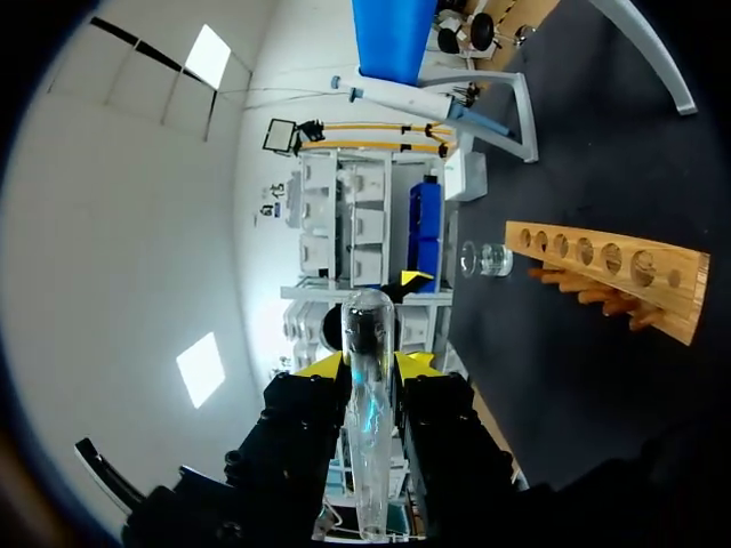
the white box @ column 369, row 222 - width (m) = 0.23
